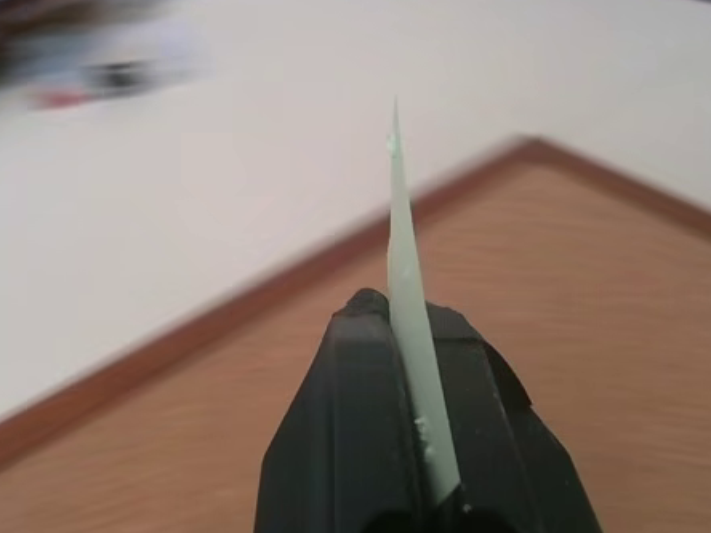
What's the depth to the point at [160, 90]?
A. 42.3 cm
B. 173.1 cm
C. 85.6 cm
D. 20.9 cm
A
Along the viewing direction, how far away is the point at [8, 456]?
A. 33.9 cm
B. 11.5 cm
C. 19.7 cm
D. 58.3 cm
C
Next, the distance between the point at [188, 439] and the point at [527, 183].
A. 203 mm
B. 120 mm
A
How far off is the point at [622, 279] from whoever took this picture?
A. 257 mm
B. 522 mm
A
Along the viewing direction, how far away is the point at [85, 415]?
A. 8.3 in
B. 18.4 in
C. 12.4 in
A
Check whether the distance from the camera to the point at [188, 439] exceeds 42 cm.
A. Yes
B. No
B
